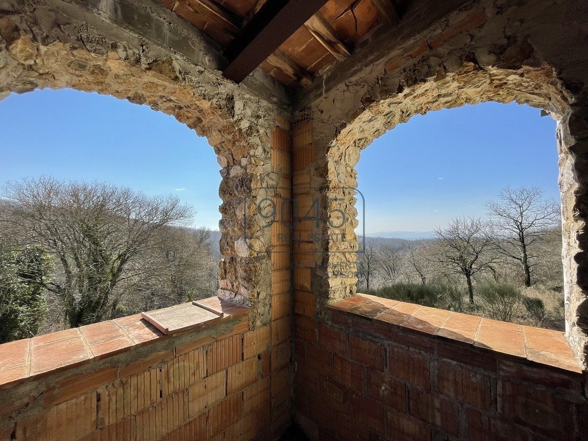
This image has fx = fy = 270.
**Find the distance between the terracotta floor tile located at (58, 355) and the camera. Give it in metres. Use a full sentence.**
The terracotta floor tile located at (58, 355) appears at a camera distance of 1.251 metres.

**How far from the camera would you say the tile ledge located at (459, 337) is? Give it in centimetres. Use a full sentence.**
The tile ledge located at (459, 337) appears at a camera distance of 138.8 centimetres.

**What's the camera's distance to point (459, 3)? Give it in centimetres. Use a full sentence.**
The camera sees point (459, 3) at a depth of 138.3 centimetres.

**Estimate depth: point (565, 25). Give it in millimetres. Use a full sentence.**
Looking through the camera, point (565, 25) is about 1149 millimetres away.

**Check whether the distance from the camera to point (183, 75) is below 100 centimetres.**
Nope

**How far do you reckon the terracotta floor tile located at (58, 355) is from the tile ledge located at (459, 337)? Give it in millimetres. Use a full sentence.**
The tile ledge located at (459, 337) lies at a distance from the terracotta floor tile located at (58, 355) of about 1972 millimetres.

